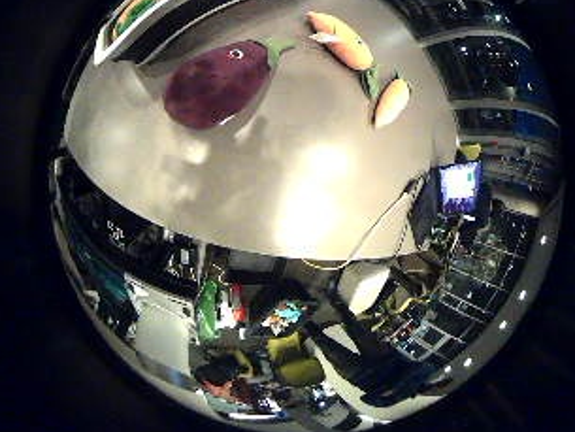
[request] What is the distance between the camera and the spot at (212, 236)?
[reply] 223 mm.
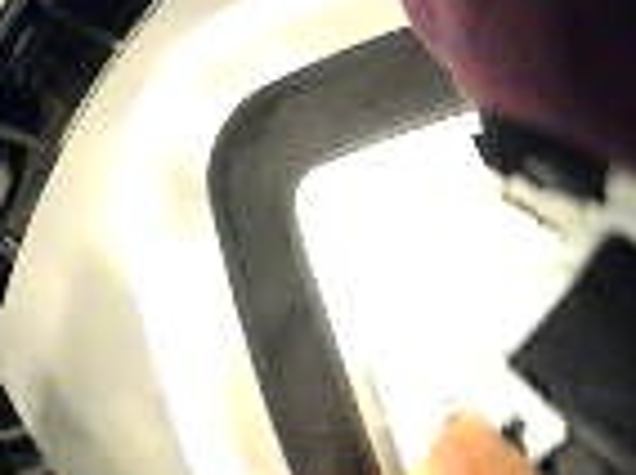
[request] What is the distance between the camera and the spot at (279, 199)?
[reply] 196 mm.
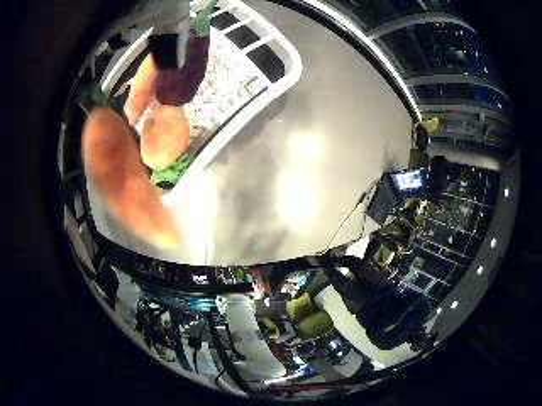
[request] What is the distance between the camera and the spot at (383, 161)?
[reply] 598 mm.
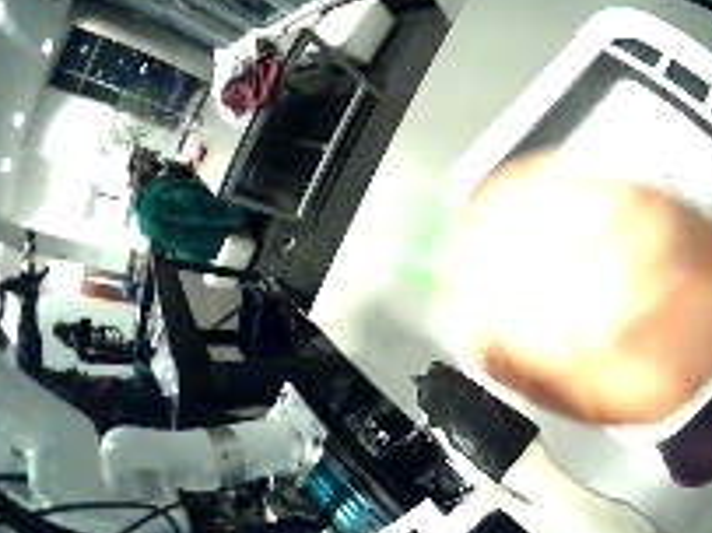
[request] What is the distance between the camera and the spot at (296, 324)?
[reply] 1259 mm.
